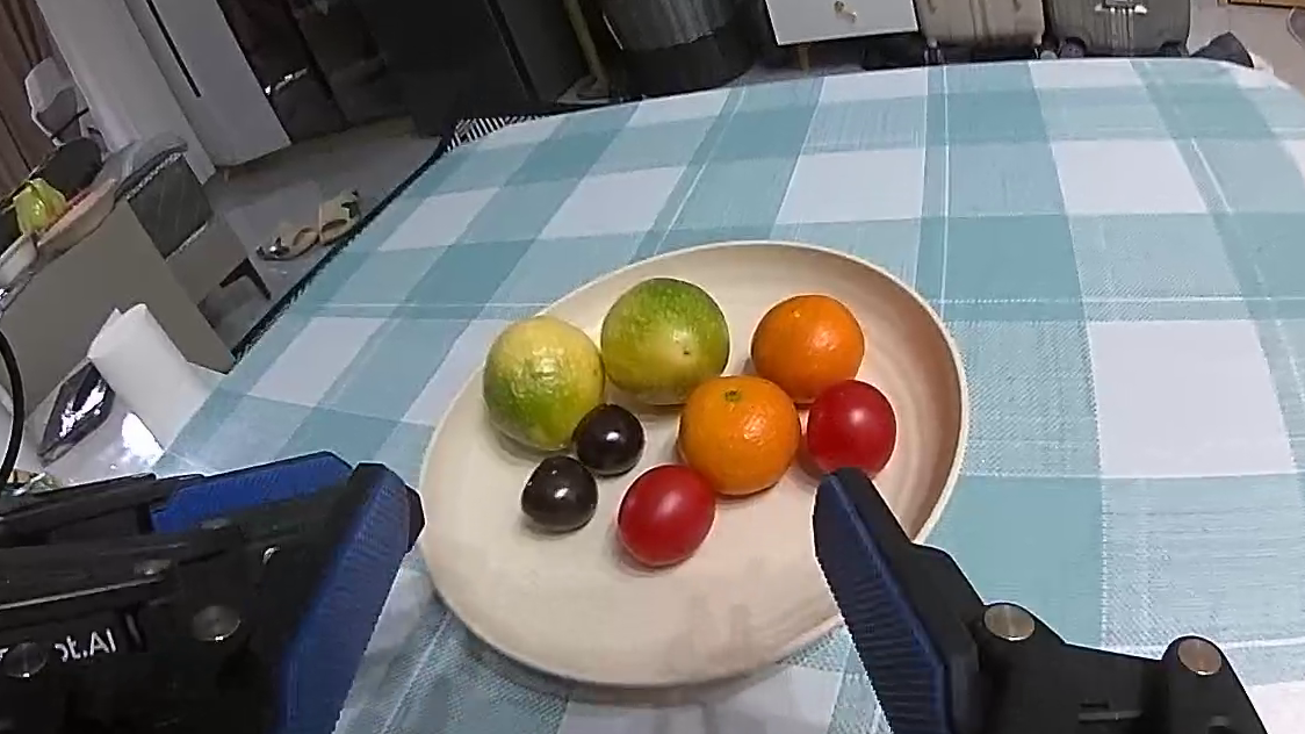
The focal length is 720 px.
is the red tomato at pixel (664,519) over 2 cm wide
yes

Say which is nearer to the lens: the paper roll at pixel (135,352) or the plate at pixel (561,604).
plate

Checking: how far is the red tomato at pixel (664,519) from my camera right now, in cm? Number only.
20.8

